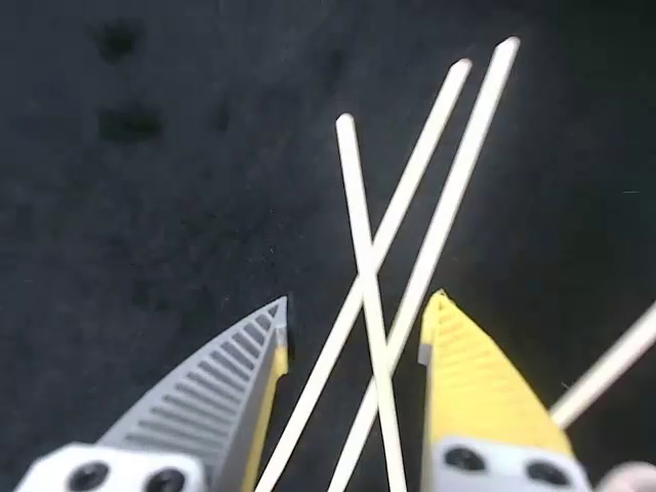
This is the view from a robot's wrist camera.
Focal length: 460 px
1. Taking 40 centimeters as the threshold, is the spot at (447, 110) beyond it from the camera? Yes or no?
No.
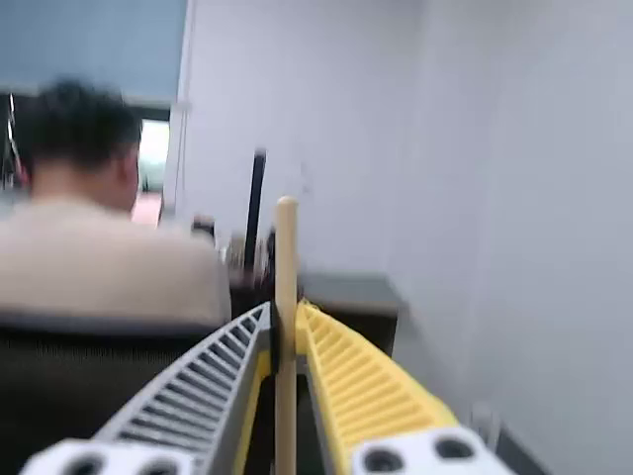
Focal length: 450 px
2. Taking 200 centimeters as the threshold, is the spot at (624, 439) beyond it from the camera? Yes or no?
No.
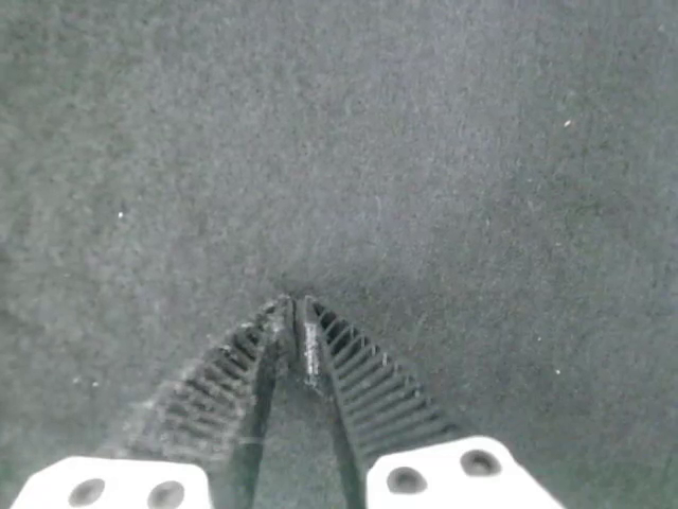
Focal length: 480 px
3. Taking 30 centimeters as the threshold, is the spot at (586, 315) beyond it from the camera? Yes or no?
No.
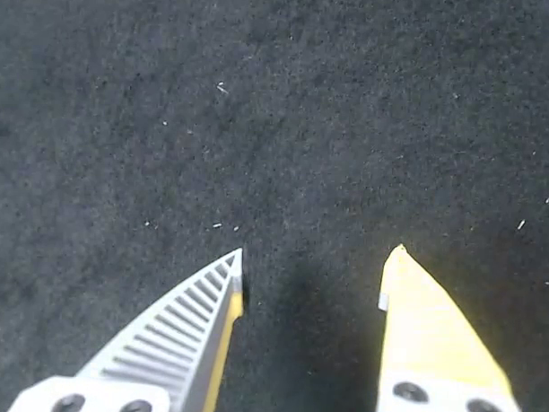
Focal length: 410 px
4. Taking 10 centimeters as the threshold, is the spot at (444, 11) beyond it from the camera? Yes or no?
Yes.
